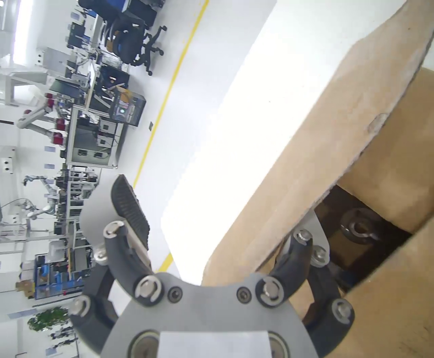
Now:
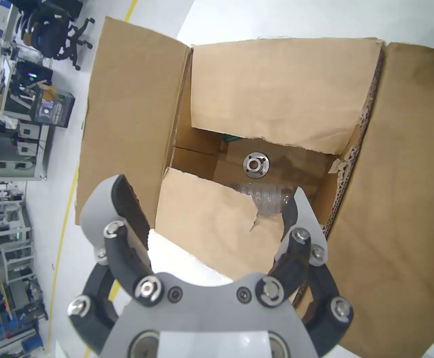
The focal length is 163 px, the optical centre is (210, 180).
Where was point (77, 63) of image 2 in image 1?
[150, 69]
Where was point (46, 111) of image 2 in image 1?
[122, 111]
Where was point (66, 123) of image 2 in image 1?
[137, 122]
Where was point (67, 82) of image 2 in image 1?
[140, 86]
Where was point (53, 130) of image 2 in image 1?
[126, 127]
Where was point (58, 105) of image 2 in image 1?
[132, 106]
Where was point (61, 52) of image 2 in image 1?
[137, 58]
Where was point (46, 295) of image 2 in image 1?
hidden
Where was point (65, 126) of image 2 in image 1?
[136, 125]
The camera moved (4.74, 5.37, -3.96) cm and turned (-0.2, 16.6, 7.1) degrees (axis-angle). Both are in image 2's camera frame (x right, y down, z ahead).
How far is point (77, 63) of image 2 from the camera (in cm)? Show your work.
Same point in image 1: (150, 69)
Lens distortion: too large to triangulate
Depth ≈ 215.9 cm
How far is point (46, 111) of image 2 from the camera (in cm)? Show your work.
Same point in image 1: (122, 111)
Lens distortion: too large to triangulate
Depth ≈ 204.3 cm
